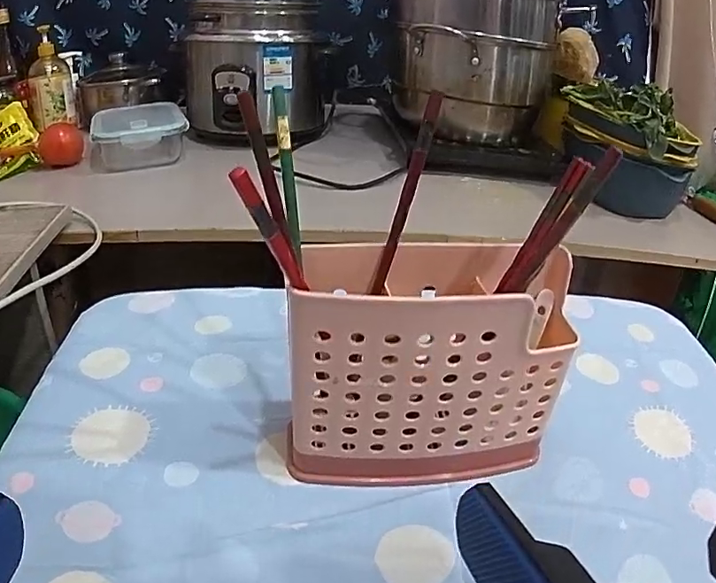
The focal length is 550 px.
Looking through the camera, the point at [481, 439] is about 353 mm away.
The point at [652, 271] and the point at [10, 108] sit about 1125 mm from each other.
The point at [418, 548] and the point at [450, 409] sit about 88 mm from each other.
